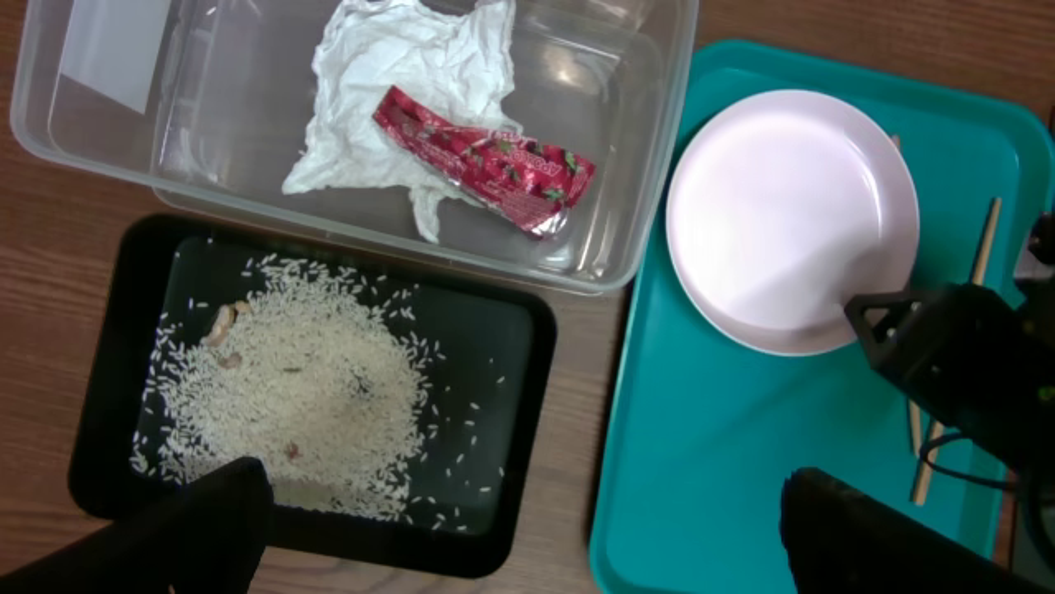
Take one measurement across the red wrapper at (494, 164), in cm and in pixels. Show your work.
Real size ≈ 13.2 cm
Endpoints: (379, 107), (574, 204)
Apparent size = √((574 - 379)² + (204 - 107)²) = 218 px
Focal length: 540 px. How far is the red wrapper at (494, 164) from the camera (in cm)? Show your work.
Distance = focal length · real size / apparent size = 540 · 13.2 / 218 = 32.7 cm
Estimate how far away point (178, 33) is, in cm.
34.5
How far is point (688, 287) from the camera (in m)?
0.37
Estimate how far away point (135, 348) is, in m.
0.34
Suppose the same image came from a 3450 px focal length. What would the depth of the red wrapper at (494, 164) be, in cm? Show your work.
Distance = focal length · real size / apparent size = 3450 · 13.2 / 218 = 208.9 cm
